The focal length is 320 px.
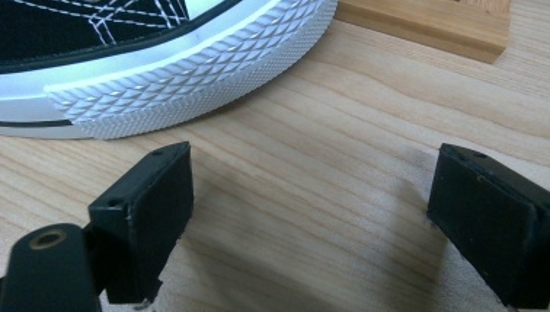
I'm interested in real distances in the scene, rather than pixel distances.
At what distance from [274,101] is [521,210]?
85 millimetres

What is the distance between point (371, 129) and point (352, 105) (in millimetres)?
12

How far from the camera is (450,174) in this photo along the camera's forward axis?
83mm

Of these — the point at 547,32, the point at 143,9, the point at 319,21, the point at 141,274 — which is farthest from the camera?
the point at 547,32

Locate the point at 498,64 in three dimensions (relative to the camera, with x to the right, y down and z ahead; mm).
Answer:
(96, -39, 132)

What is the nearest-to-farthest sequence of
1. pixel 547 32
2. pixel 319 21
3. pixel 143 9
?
1. pixel 143 9
2. pixel 319 21
3. pixel 547 32

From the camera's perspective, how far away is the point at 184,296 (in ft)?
0.305

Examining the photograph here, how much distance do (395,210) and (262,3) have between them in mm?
77

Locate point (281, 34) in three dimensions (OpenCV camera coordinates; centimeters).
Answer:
(0.2, -3.8, 9.7)

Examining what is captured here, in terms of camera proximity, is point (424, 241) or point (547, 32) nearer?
point (424, 241)

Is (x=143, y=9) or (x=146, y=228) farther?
(x=143, y=9)

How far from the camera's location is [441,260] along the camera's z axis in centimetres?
9.7

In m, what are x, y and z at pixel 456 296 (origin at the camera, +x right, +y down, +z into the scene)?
(0.054, 0.042, 0.093)

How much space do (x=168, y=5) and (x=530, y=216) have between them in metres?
0.100

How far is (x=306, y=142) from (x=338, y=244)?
37 millimetres

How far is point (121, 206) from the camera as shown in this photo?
2.26 inches

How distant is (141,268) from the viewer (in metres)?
0.062

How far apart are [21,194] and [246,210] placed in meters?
0.077

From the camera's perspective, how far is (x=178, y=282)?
0.095 metres

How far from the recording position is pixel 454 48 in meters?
0.132

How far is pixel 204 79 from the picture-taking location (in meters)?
0.096

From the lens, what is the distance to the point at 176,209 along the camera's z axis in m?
0.078

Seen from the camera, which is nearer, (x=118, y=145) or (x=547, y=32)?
(x=118, y=145)
